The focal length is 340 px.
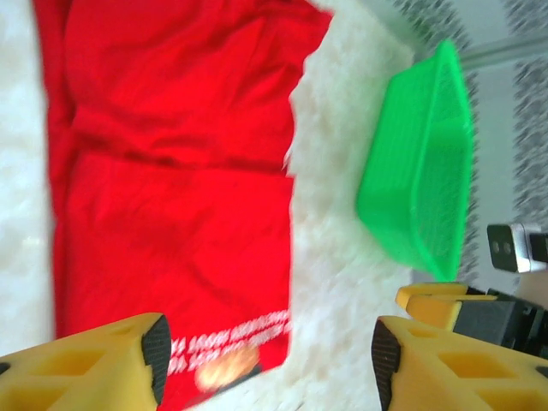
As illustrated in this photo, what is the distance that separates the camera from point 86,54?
210mm

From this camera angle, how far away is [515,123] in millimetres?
645

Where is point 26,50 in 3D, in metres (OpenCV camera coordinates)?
(-0.145, -0.095, 0.201)

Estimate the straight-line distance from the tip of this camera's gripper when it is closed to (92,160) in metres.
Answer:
0.177

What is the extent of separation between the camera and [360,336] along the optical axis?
525mm

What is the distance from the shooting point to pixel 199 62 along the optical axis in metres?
0.277

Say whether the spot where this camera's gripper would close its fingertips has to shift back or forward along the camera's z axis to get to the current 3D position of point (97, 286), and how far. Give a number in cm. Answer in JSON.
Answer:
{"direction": "forward", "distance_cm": 12.3}

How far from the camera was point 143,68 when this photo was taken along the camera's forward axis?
23.8 centimetres

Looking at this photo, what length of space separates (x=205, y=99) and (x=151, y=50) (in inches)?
2.16

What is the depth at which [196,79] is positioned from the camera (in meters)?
0.274

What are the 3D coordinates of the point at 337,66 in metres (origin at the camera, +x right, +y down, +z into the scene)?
(0.098, -0.200, 0.473)

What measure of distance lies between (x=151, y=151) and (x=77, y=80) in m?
0.063

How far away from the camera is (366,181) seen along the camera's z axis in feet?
1.665

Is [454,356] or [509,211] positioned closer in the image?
[454,356]

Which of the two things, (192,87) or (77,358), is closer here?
(77,358)

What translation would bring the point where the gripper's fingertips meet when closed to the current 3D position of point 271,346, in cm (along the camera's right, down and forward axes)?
(0.2, 9.8, 22.8)

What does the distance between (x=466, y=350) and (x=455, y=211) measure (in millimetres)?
639

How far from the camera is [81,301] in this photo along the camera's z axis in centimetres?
20.9

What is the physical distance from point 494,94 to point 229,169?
64.3 centimetres

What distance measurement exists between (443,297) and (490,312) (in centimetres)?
3.3

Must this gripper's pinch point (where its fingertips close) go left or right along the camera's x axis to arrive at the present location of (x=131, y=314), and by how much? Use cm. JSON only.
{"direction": "left", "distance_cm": 9.6}

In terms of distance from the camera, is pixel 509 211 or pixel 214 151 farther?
pixel 509 211

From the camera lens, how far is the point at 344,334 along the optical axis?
1.599 ft

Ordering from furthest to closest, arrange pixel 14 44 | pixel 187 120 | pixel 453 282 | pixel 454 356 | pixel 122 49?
pixel 453 282 > pixel 187 120 > pixel 122 49 > pixel 14 44 > pixel 454 356

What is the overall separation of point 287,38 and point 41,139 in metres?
0.245

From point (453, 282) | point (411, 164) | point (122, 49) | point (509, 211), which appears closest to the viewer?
point (122, 49)

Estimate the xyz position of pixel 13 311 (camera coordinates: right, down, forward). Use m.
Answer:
(-0.150, 0.061, 0.196)
